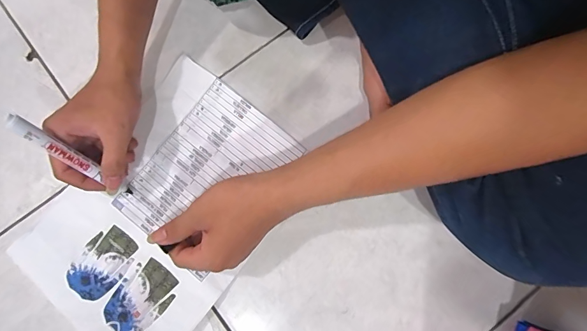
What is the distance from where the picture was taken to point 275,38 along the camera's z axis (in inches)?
17.60

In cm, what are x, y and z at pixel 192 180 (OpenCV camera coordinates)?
(-11.3, 1.6, 41.0)

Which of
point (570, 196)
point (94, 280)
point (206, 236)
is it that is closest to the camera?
point (570, 196)

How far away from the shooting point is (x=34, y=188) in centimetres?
39.2

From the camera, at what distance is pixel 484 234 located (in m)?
0.304

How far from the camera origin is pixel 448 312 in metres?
0.412

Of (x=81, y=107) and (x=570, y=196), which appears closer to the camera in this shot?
(x=570, y=196)

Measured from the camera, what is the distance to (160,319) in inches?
14.51

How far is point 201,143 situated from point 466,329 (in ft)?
1.138

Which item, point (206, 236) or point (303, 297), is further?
point (303, 297)

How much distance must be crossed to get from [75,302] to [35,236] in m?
0.084

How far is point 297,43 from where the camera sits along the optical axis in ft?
1.469

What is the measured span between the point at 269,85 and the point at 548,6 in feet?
0.871

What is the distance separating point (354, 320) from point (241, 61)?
0.316 m

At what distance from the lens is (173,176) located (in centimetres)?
40.8

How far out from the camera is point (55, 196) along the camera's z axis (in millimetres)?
393

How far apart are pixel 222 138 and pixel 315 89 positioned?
12.3cm

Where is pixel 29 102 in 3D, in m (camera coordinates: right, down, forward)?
(-0.309, -0.074, 0.413)

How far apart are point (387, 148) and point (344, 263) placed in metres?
0.182

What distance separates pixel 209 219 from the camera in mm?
321

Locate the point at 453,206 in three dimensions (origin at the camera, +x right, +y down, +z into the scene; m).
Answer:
(0.130, 0.033, 0.319)

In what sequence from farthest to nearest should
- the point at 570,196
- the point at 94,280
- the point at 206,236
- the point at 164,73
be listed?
1. the point at 164,73
2. the point at 94,280
3. the point at 206,236
4. the point at 570,196

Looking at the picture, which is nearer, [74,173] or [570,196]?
[570,196]
